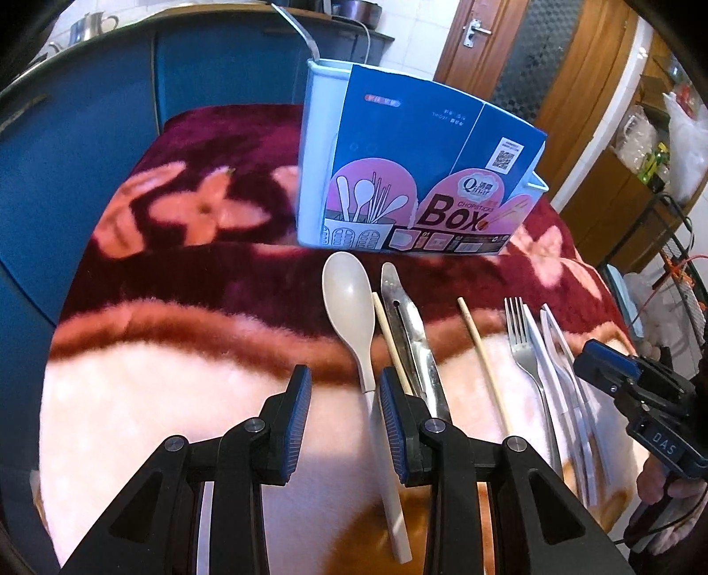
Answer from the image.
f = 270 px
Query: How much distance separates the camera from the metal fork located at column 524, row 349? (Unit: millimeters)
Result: 158 mm
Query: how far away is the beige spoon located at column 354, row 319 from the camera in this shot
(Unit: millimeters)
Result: 140 mm
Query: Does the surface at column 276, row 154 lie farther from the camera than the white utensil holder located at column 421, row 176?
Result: yep
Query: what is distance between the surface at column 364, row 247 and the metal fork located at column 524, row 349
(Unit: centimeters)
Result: 13.2 cm
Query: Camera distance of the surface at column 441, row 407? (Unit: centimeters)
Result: 12.6 cm
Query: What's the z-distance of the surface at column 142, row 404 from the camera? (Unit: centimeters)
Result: 9.9 cm
